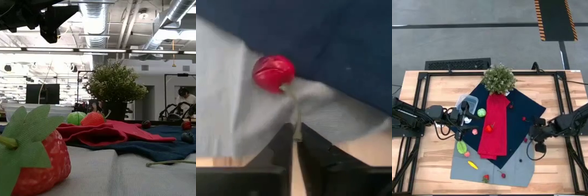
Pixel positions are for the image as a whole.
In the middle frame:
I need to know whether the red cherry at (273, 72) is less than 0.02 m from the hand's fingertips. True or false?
false
